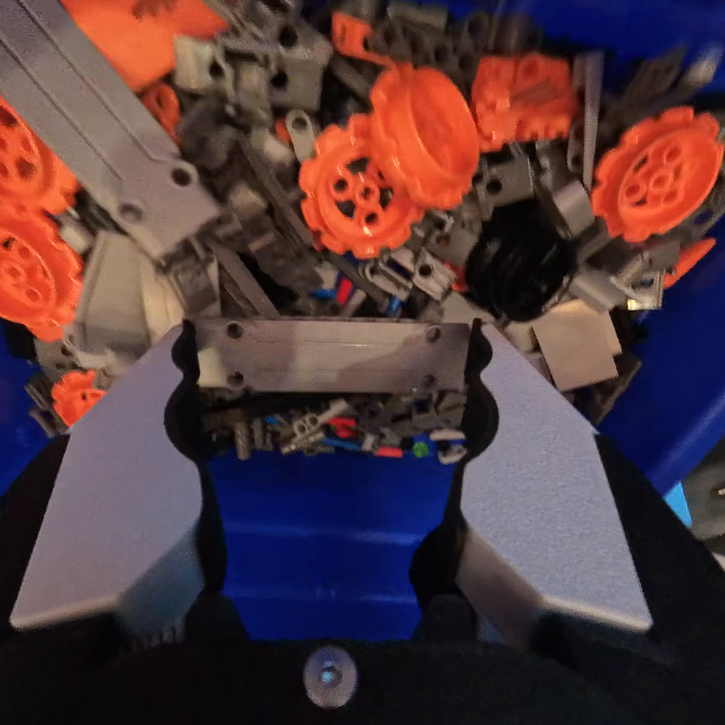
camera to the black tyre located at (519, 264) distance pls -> approx. 0.146m
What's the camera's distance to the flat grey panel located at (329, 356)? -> approx. 0.138m
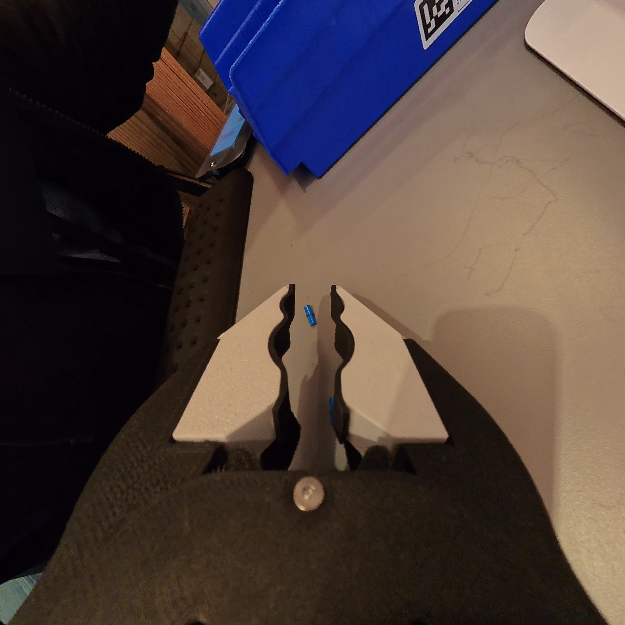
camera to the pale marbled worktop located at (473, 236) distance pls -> approx. 0.145m
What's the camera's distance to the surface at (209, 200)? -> approx. 0.325m
